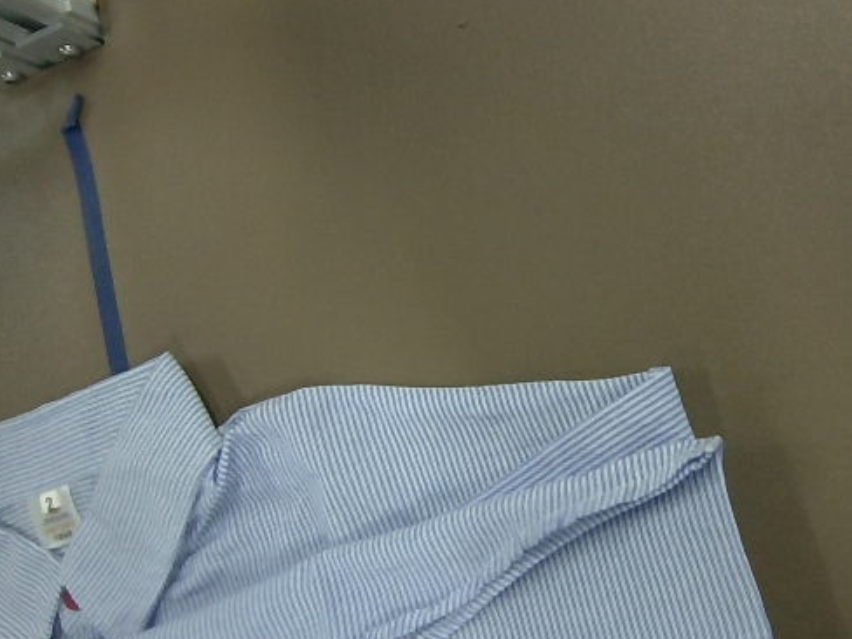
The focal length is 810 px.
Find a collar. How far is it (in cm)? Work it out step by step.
Position in the image: (135, 439)
Edges: (41, 406), (133, 633)
Span in pixels = sqrt((133 - 41)^2 + (633 - 406)^2) = 245 px
Real span: about 10.5 cm
Distance from the camera = focal length * real span / span in pixels = 810 * 10.5 / 245 = 34.7 cm
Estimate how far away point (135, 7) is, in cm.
35.3
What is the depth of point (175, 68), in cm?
34.7
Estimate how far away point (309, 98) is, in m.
0.329
